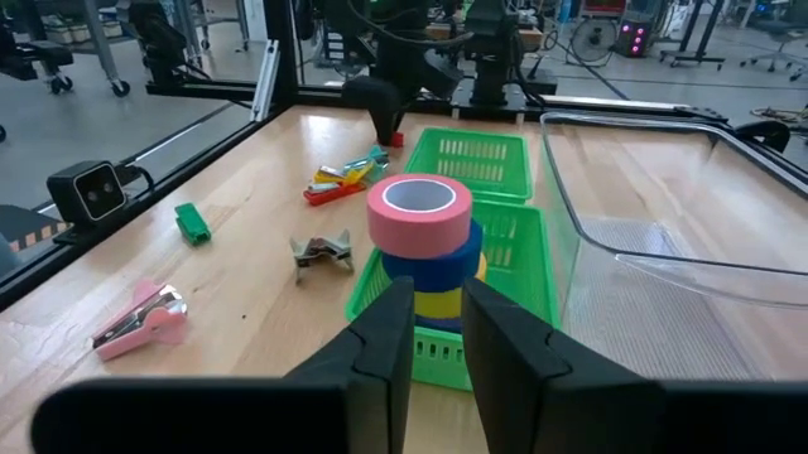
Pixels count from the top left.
With axes x right, y down, z forward, give the vector in cm that goes from the camera to the pink tape roll.
(0.4, 0.6, 21.7)
